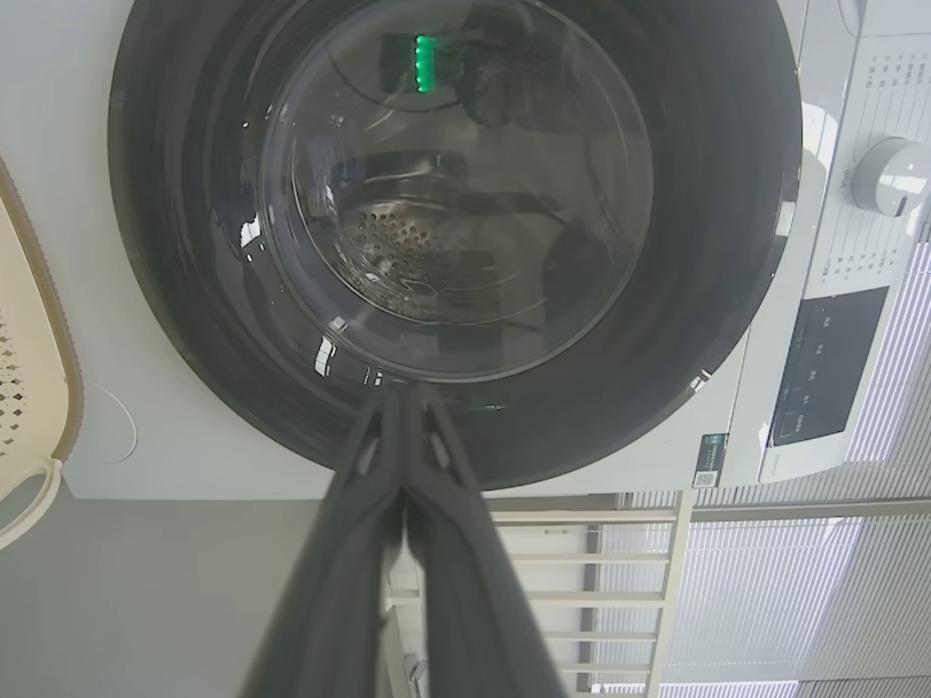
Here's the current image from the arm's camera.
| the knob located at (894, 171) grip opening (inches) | 1.9 |
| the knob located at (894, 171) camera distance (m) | 0.365 |
